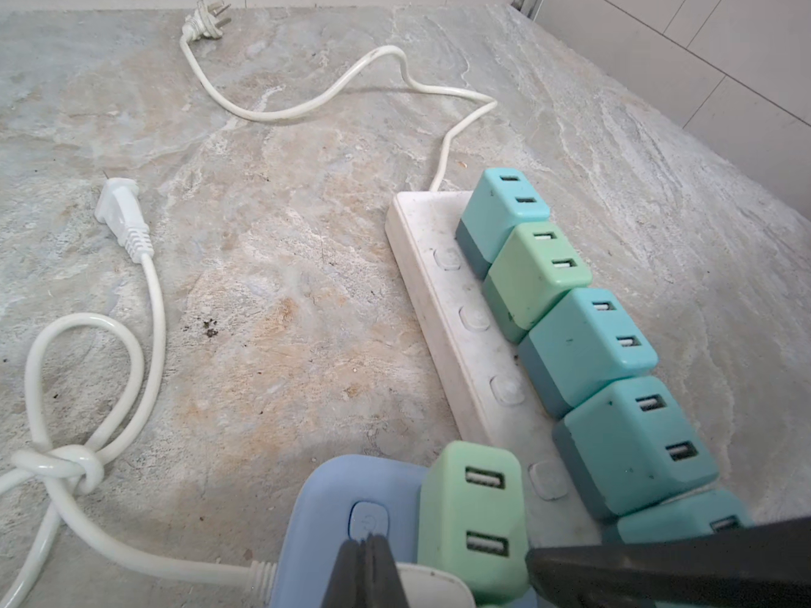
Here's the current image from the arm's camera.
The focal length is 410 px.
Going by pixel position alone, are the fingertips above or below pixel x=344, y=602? above
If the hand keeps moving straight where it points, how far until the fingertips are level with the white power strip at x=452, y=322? approx. 0.122 m
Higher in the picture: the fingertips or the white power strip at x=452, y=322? the white power strip at x=452, y=322
